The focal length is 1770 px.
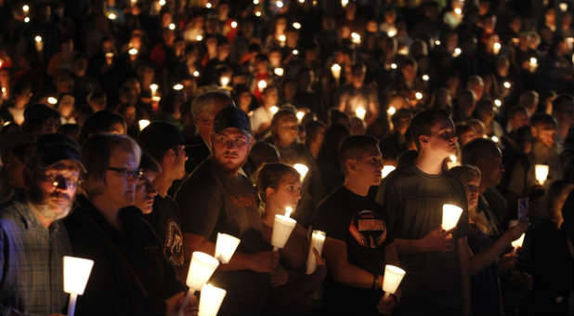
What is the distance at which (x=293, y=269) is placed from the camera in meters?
10.6

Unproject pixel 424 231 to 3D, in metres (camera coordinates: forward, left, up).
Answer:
(11.19, -0.87, -0.47)

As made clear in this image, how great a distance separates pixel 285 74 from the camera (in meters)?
27.5

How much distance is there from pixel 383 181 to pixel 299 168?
59.1 inches

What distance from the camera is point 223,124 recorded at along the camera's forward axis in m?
9.66

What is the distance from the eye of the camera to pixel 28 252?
22.4ft

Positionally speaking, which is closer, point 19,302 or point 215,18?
point 19,302

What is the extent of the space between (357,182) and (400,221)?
42 centimetres

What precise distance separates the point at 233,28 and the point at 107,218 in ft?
80.6

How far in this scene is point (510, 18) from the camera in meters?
36.3

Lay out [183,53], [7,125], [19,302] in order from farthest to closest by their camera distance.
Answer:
[183,53] → [7,125] → [19,302]

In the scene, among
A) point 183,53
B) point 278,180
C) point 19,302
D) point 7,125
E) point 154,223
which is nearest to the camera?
point 19,302

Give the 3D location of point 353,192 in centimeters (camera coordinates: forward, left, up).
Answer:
(1103, -41, -22)

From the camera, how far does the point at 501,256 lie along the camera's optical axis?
12953 millimetres

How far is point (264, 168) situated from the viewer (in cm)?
1073

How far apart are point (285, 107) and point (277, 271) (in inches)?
330

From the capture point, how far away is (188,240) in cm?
914

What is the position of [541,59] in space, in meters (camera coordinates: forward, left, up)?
(32.25, -4.64, 1.78)

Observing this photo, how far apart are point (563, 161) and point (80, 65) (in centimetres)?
748

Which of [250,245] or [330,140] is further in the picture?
[330,140]

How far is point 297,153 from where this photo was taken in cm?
1655

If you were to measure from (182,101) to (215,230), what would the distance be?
976cm
